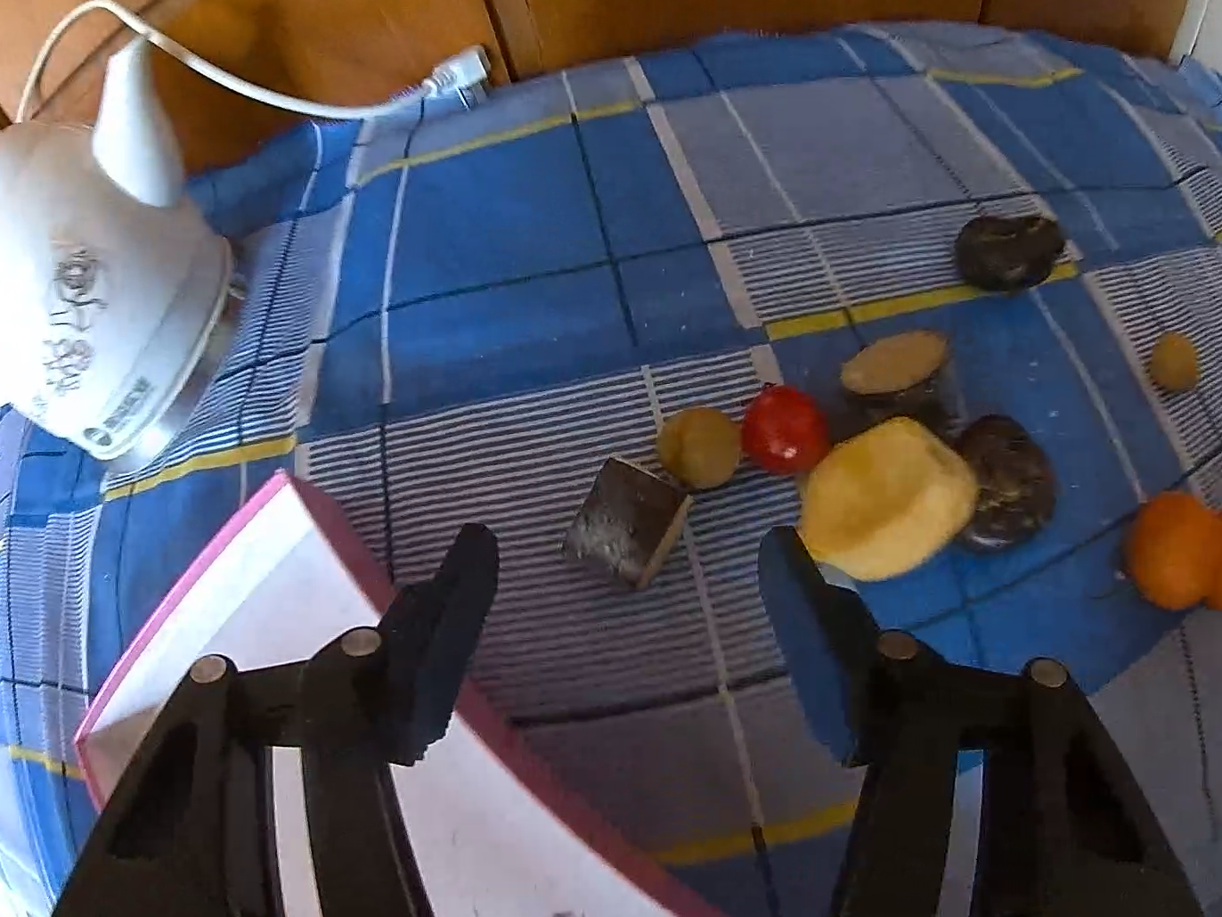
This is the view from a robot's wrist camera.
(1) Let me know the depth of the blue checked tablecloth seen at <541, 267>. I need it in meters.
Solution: Looks like 0.212 meters.
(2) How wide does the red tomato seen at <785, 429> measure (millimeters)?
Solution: roughly 27 millimeters
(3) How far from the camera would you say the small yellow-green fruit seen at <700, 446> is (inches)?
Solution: Roughly 6.0 inches.
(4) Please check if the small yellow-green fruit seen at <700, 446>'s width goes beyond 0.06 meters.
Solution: no
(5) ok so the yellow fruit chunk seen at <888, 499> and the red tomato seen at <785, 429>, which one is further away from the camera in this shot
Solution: The red tomato is the farther one.
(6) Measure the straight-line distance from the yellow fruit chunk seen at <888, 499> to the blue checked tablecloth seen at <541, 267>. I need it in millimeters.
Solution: roughly 153 millimeters
